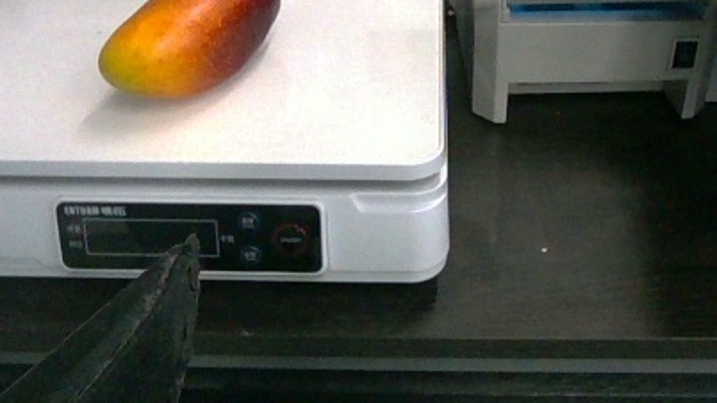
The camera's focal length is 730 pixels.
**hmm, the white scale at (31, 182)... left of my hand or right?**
Left.

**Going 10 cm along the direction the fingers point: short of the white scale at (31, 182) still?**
Yes.

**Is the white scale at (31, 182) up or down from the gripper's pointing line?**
Down.

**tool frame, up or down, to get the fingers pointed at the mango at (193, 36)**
Down.

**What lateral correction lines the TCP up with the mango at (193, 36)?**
12.8 cm to the left.

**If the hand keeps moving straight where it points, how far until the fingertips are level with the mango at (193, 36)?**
26.1 cm.

